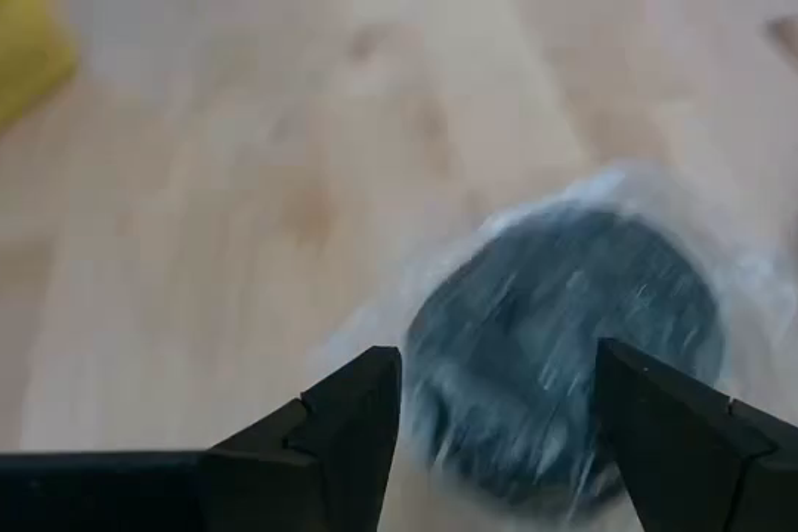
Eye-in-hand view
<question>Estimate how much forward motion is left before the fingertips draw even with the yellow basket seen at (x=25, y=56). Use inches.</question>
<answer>3.9 in</answer>
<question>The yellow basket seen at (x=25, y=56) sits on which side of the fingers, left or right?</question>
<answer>Left</answer>
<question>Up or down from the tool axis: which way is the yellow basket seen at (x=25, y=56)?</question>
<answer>Up</answer>
